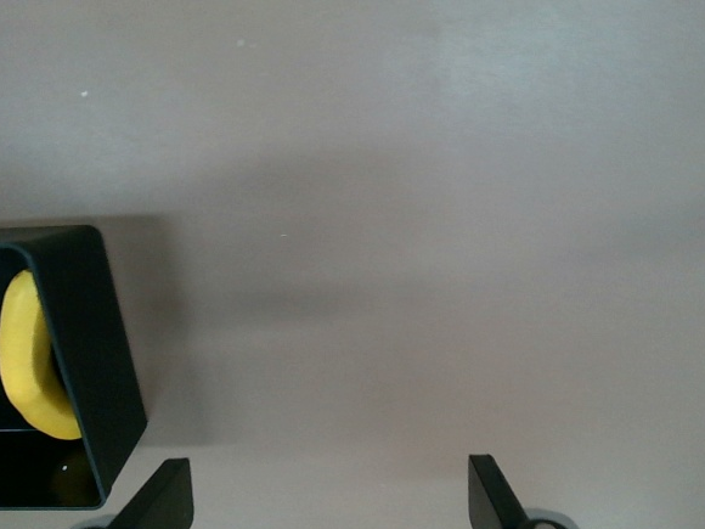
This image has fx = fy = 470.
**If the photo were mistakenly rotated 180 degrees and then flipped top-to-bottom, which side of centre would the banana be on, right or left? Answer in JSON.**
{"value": "right"}

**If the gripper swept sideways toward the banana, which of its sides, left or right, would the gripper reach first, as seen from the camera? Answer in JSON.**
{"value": "right"}

